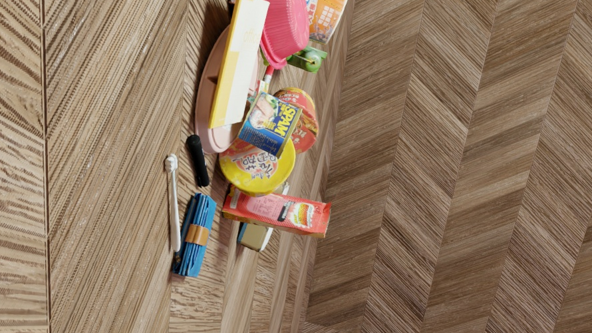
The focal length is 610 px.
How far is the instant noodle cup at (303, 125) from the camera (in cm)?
141.1
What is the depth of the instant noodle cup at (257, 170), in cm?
114.7
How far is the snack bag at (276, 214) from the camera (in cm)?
121.8
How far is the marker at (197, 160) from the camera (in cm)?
96.5
